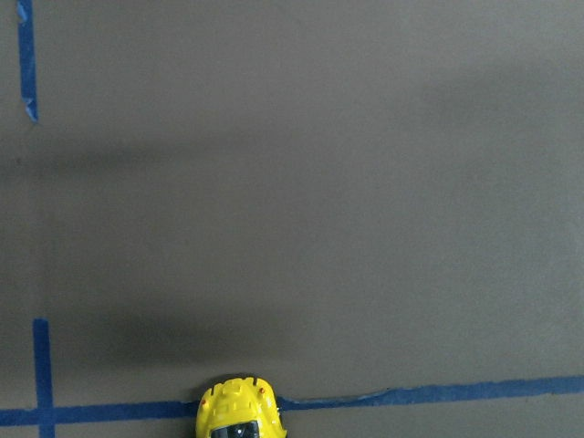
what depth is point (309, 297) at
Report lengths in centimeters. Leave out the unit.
25.0
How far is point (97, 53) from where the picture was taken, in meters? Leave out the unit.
0.264
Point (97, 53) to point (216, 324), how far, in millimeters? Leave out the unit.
184
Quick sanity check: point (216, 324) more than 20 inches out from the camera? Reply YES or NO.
NO
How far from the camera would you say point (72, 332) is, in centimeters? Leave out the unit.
25.5
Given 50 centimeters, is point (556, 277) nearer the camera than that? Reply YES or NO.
YES
